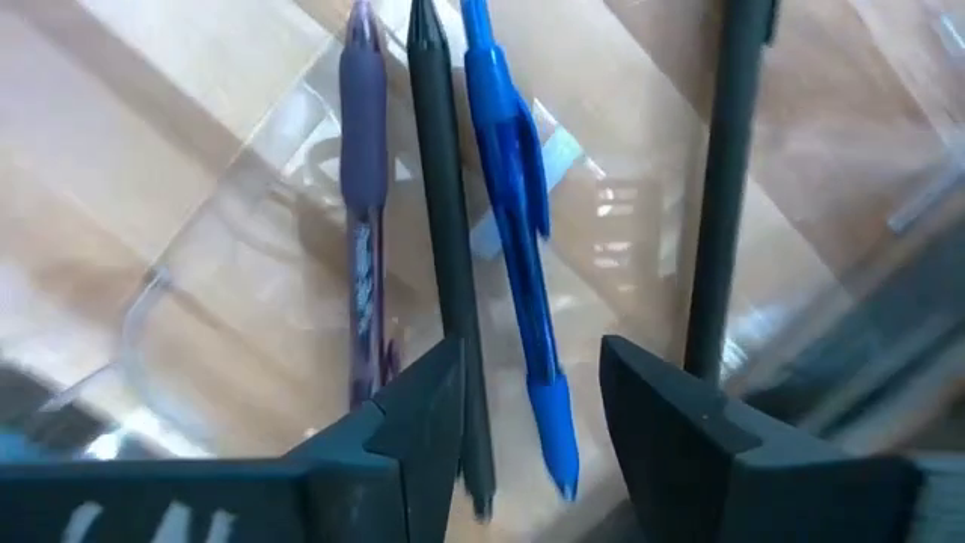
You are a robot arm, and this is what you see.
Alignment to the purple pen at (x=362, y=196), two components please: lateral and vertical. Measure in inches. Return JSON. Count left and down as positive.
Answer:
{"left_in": 1.7, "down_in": -1.2}
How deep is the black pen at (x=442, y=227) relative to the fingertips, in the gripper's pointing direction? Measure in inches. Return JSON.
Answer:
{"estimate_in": 1.0}
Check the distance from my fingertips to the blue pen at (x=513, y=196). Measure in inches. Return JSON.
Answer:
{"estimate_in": 1.6}
